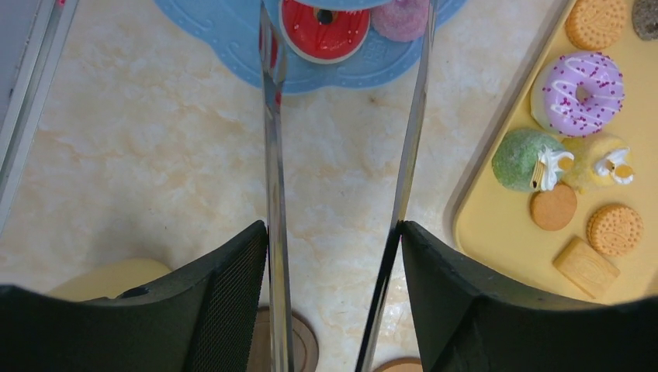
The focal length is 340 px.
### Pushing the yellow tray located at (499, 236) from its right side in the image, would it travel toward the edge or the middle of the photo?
the middle

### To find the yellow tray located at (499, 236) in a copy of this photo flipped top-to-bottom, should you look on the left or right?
right

